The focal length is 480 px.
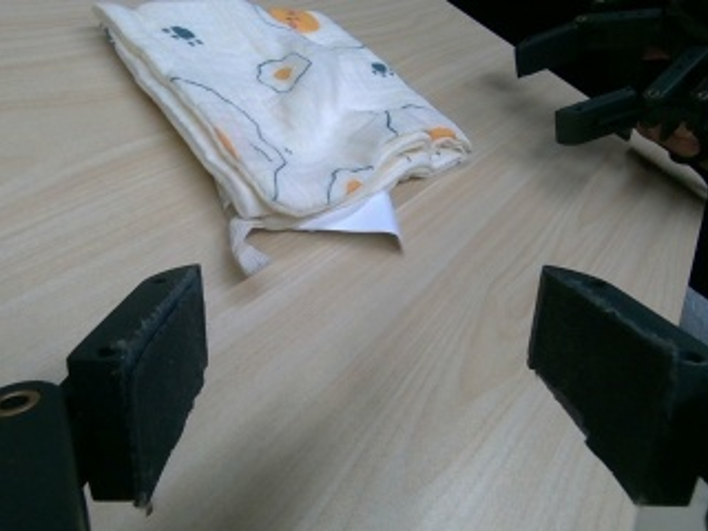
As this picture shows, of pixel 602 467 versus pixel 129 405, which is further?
pixel 602 467

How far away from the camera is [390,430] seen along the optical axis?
0.509ft

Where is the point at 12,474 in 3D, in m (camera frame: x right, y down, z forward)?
(-0.037, 0.023, 0.050)

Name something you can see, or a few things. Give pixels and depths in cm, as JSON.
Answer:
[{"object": "white tag", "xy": [352, 217], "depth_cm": 19.8}, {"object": "cloth", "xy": [288, 100], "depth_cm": 21.9}]

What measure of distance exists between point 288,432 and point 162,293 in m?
0.075

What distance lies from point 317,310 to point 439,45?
0.289m

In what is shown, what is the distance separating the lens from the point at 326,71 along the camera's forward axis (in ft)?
0.785

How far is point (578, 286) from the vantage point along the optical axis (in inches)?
3.48

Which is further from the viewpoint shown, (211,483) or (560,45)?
(560,45)

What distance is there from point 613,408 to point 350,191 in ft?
0.435

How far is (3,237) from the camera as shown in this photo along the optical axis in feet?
0.465

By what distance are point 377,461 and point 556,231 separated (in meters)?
0.180

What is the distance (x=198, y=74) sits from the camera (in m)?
0.204

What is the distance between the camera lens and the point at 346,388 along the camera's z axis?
15.8 cm

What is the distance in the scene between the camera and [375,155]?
0.682 feet

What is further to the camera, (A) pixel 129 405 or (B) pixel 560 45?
(B) pixel 560 45

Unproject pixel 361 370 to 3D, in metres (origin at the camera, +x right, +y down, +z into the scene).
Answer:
(0.002, 0.036, 0.165)

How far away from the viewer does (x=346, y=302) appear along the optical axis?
18.1 cm
